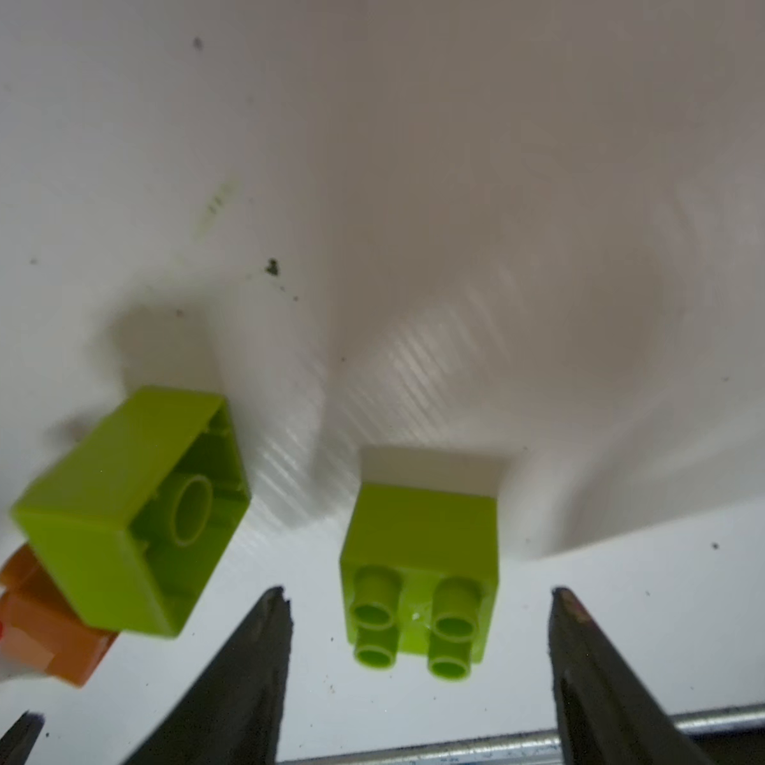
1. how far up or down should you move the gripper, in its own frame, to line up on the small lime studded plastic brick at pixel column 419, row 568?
Up by 18 mm
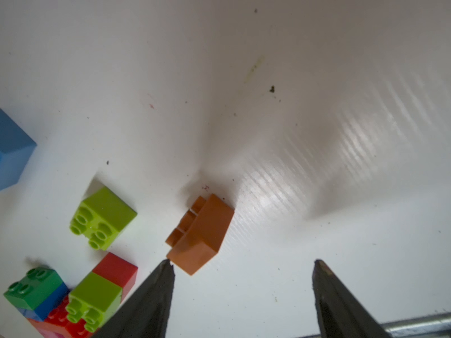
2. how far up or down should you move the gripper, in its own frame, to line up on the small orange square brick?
Up by 11 mm
